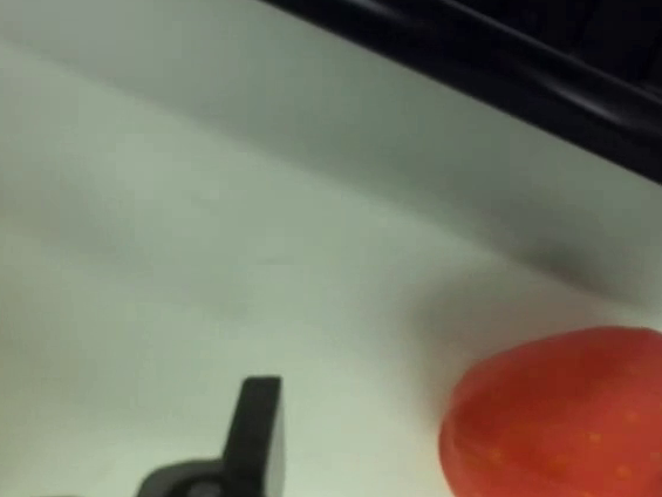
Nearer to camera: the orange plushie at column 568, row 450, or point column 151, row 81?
The orange plushie at column 568, row 450, it seems.
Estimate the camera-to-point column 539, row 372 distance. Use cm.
Around 17.1 centimetres.
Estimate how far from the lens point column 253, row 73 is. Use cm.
The camera is 18.9 centimetres from point column 253, row 73.
